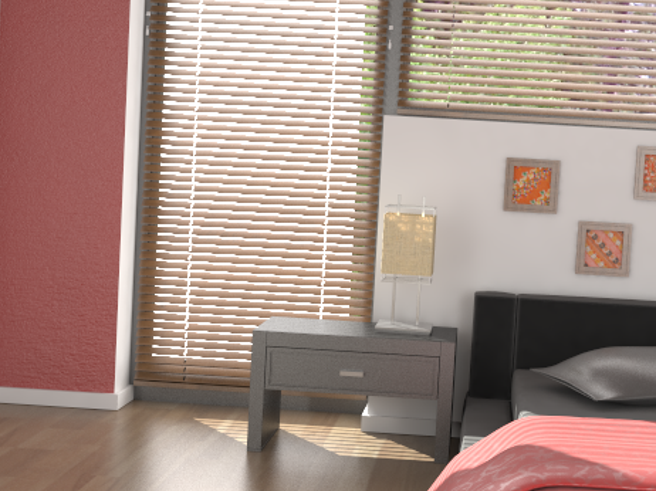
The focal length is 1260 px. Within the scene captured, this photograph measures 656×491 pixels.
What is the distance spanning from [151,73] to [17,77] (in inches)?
19.8

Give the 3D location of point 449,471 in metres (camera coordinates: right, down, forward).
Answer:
(0.33, 0.62, 3.45)

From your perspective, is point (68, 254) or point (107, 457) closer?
point (107, 457)

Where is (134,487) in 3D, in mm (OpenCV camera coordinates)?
(-584, 735, 3893)

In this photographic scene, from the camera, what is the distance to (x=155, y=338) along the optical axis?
17.0ft

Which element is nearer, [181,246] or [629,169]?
[629,169]

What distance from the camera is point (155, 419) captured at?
4866 mm

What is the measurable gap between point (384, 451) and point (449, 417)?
30 cm

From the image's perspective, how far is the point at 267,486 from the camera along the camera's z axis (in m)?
3.96

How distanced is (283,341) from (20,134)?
56.0 inches

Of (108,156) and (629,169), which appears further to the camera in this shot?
(108,156)

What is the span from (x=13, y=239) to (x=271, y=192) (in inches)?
39.8

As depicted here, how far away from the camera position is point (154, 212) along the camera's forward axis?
513 cm

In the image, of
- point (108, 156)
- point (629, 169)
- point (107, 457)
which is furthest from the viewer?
point (108, 156)

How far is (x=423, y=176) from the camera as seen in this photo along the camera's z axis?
4713 mm

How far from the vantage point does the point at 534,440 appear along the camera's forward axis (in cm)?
314

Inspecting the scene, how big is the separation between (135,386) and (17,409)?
0.49 metres

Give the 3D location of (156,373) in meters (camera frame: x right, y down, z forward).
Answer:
(-0.69, 0.52, 5.19)

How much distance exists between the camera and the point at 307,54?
5.01 m

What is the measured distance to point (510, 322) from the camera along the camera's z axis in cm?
452

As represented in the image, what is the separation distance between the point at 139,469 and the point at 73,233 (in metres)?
1.23

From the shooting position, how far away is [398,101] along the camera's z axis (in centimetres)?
499

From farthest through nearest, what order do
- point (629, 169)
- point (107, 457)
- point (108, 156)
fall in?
point (108, 156) > point (629, 169) > point (107, 457)
